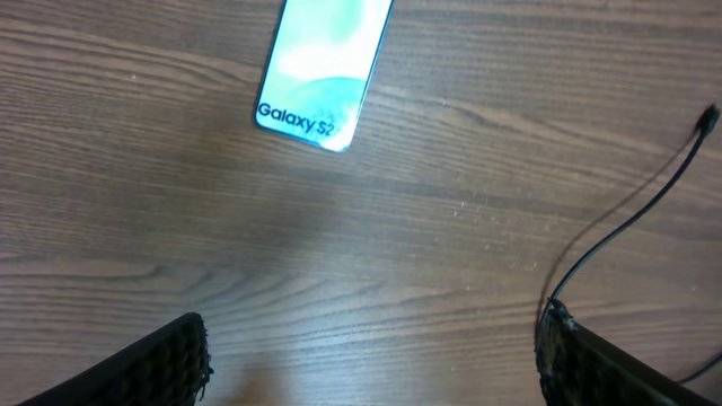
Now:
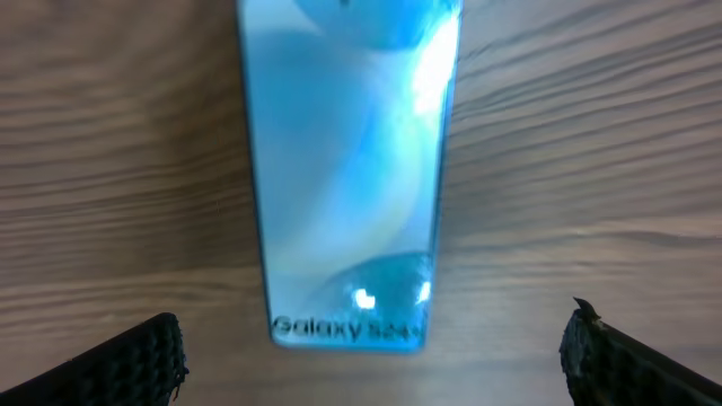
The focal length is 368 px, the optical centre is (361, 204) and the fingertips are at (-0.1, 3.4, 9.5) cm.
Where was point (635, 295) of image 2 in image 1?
[464, 151]
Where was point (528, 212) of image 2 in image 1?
[419, 82]
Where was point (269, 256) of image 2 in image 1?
[272, 61]
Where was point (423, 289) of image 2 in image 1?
[356, 106]
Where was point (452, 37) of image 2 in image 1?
out of view
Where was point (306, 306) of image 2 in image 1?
[283, 101]
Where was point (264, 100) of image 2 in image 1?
out of view
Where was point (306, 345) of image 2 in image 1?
[275, 129]
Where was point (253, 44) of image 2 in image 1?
out of view
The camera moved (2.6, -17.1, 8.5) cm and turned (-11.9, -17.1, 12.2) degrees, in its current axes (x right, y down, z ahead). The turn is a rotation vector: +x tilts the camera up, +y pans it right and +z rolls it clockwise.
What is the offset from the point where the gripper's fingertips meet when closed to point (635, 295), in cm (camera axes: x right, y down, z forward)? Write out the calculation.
Match in image 1: (464, 151)
Lens distortion: small
Corrected for the turn = (464, 151) rotated by (11.9, 17.1, -12.2) degrees = (582, 16)
Parallax in y = 16 - 295 = -279 px
Pixels from centre = 16 - 204 = -188 px
Depth = (focal length × move down - pixels from centre × move ahead) / parallax = (368 × (-17.1) - (-188) × 8.5) / (-279) = (-6292.8 - (-1598)) / (-279) = -4694.8 / (-279) = 16.8 cm
Right of the camera ≈ 12.7 cm
Down from the camera ≈ 4.2 cm
From the fingertips = (right, down, depth) - fingertips = (12.7, 4.2, 16.8) - (-0.1, 3.4, 9.5) = (12.8, 0.8, 7.3) cm
Between the fingers? no
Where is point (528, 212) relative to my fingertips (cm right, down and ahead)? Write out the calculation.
Match in image 1: (419, 82)
Lens distortion: small
Corrected for the turn = (419, 82) rotated by (11.9, 17.1, -12.2) degrees = (510, -52)
Parallax in y = -52 - 212 = -264 px
Pixels from centre = -52 - 204 = -256 px
Depth = (focal length × move down - pixels from centre × move ahead) / parallax = (368 × (-17.1) - (-256) × 8.5) / (-264) = (-6292.8 - (-2176)) / (-264) = -4116.8 / (-264) = 15.6 cm
Right of the camera = (x - centre x) × depth / focal length = (528 - 361) × 15.6 / 368 = 7.1 cm
Down from the camera = (y - centre y) × depth / focal length = (212 - 204) × 15.6 / 368 = 0.3 cm
From the fingertips = (right, down, depth) - fingertips = (7.1, 0.3, 15.6) - (-0.1, 3.4, 9.5) = (7.2, -3.1, 6.1) cm
Between the fingers? no
